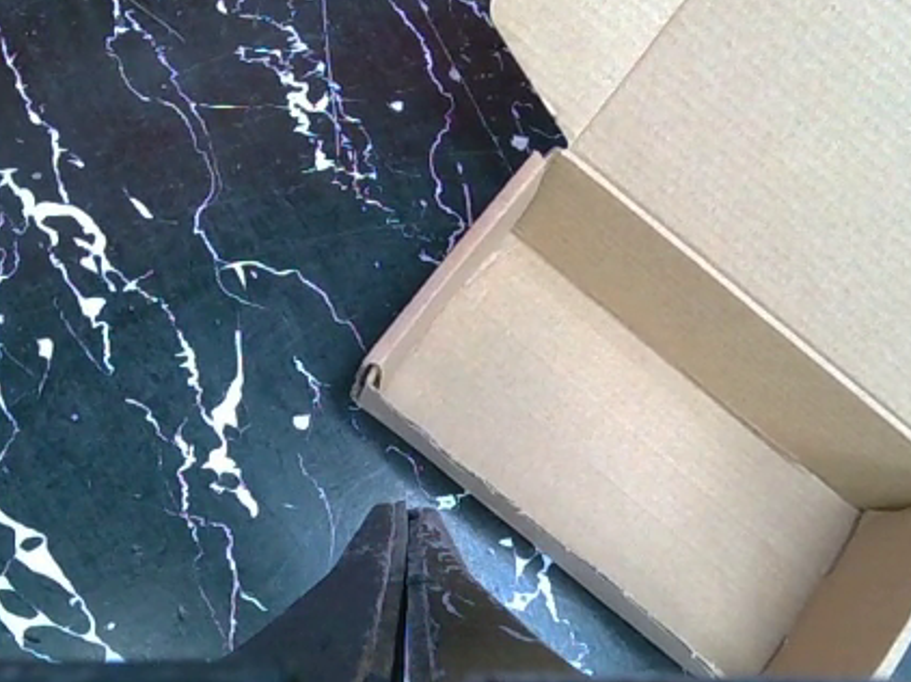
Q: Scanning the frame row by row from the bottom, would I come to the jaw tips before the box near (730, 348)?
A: yes
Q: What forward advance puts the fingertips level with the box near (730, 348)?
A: 12.4 centimeters
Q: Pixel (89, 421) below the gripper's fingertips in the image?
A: no
